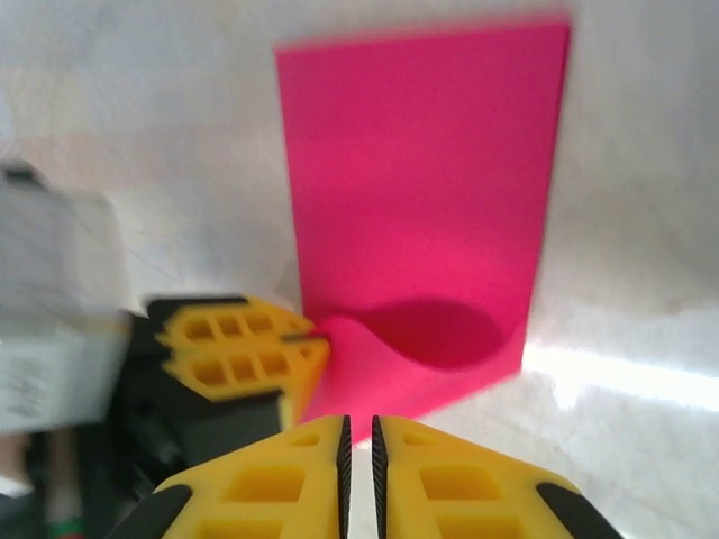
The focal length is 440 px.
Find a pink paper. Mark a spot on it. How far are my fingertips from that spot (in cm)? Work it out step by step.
Where the fingertips would meet: at (361, 437), depth ≈ 9.3 cm
Pink paper: at (420, 134), depth ≈ 13.3 cm
Ahead = object depth − fingertip depth = 13.3 − 9.3 = 4.0 cm
Right of the fingertips ≈ 1.9 cm
Down from the fingertips ≈ -7.6 cm
Distance = √(ahead² + right² + down²) = √(4.0² + 1.9² + (-7.6)²) = 8.8 cm
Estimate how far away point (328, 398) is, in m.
0.191
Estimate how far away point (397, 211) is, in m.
0.147
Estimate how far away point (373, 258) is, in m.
0.160
